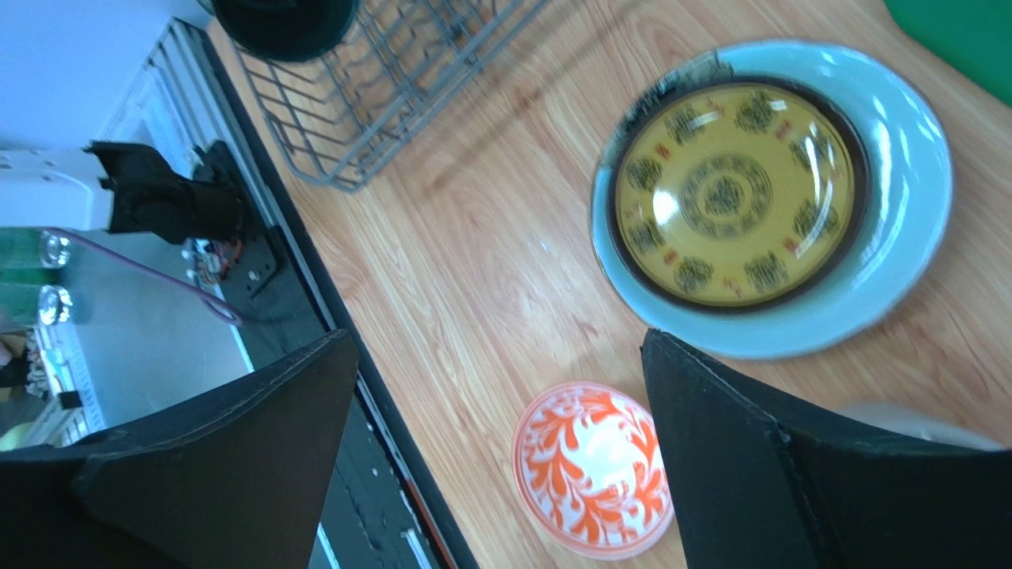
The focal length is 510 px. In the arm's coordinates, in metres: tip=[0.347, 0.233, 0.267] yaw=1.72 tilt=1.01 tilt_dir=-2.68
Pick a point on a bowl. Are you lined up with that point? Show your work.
Bowl: at (594, 469)
Where the gripper would land if lowered vertically: (654, 322)
Offset right in the picture ~ -0.044 m
Offset up in the picture ~ -0.109 m
Picture right, in the arm's axes = (cos(yaw), sin(yaw)) = (cos(1.72), sin(1.72)) = (-0.149, 0.989)
Picture up, in the arm's axes = (-sin(yaw), cos(yaw)) = (-0.989, -0.149)
Move = offset right * picture right + offset up * picture up = -0.044 * (-0.149, 0.989) + (-0.109) * (-0.989, -0.149) = (0.114, -0.027) m
New position = tip + move = (0.347, 0.233) + (0.114, -0.027) = (0.461, 0.206) m
Length of the move = sqrt(0.114**2 + (-0.027)**2) = 0.117 m
Lined up (within 0.02 m)? 0.117 >= 0.02, so no
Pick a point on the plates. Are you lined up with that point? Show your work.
Plates: at (736, 196)
Where the gripper would land if lowered vertically: (654, 322)
Offset right in the picture ~ 0.059 m
Offset up in the picture ~ 0.081 m
Picture right, in the arm's axes = (cos(yaw), sin(yaw)) = (cos(1.72), sin(1.72)) = (-0.149, 0.989)
Picture up, in the arm's axes = (-sin(yaw), cos(yaw)) = (-0.989, -0.149)
Move = offset right * picture right + offset up * picture up = 0.059 * (-0.149, 0.989) + 0.081 * (-0.989, -0.149) = (-0.089, 0.046) m
New position = tip + move = (0.347, 0.233) + (-0.089, 0.046) = (0.258, 0.279) m
Length of the move = sqrt((-0.089)**2 + 0.046**2) = 0.100 m
Lined up (within 0.02 m)? 0.100 >= 0.02, so no
